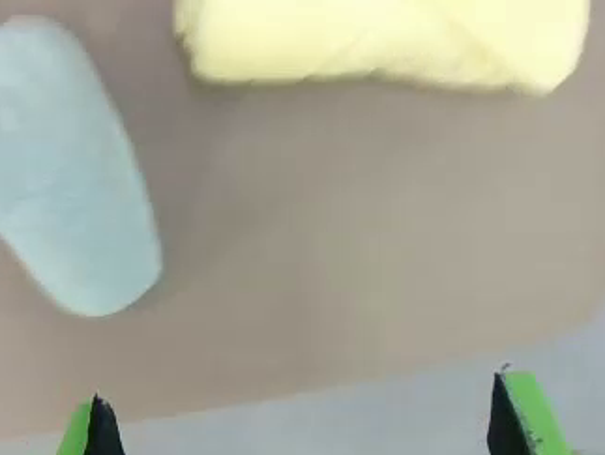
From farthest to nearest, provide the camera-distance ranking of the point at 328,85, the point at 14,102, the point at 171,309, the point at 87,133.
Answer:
the point at 171,309
the point at 328,85
the point at 87,133
the point at 14,102

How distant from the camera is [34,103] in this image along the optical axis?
0.26m

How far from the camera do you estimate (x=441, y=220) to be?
18.26 inches

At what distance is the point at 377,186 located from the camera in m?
0.45

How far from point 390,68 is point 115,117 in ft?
0.53

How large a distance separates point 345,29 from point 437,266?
0.689ft

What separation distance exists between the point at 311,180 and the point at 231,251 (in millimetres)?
70

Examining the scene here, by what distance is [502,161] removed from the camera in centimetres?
45.8

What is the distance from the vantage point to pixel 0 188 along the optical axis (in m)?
0.23

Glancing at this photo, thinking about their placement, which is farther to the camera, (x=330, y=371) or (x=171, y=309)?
(x=330, y=371)

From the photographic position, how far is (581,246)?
49.9 centimetres

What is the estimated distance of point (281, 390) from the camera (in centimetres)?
49.1

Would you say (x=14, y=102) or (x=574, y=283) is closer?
(x=14, y=102)

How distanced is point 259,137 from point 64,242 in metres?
0.15

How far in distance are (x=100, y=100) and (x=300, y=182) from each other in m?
0.14

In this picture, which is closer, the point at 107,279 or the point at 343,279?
the point at 107,279

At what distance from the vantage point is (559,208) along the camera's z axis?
48.2 centimetres

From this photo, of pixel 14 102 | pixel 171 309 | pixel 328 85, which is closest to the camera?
pixel 14 102

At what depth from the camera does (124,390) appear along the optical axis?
463 mm

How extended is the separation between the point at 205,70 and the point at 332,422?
133.6 centimetres

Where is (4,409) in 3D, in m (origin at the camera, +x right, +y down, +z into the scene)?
(-0.215, 0.135, 0.450)

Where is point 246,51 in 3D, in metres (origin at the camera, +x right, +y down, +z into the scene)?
(-0.026, -0.085, 0.322)

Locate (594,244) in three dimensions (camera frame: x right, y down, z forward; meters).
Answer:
(0.230, 0.014, 0.501)
